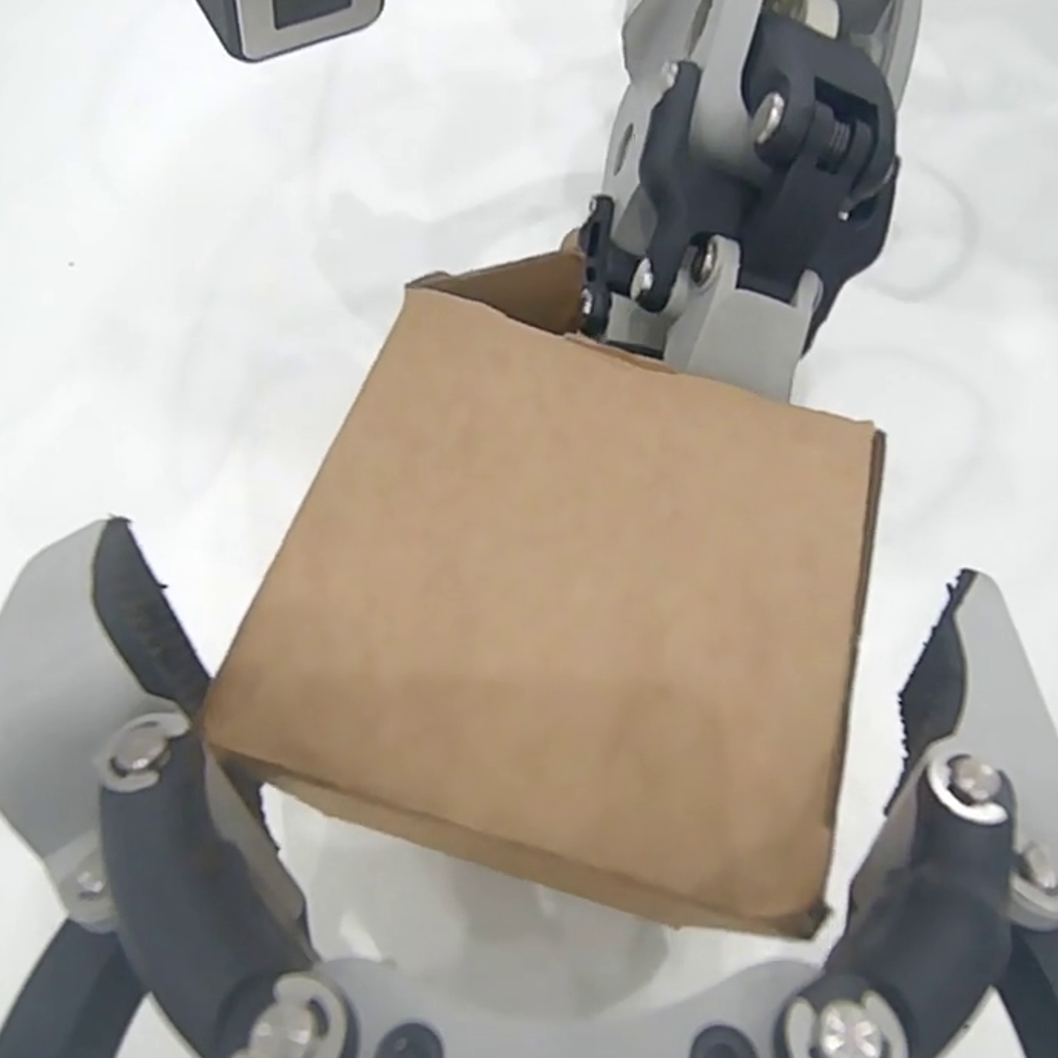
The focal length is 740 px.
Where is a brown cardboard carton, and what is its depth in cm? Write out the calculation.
Location: (549, 628)
Edges: (312, 485), (852, 669)
Size in pixels = sqrt((852 - 312)^2 + (669 - 485)^2) = 570 px
Real size ≈ 8.4 cm
Depth = focal length * real size / size in pixels = 740 * 8.4 / 570 = 10.9 cm
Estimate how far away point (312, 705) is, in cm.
9.3
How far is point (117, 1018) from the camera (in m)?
0.074
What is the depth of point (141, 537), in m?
0.185
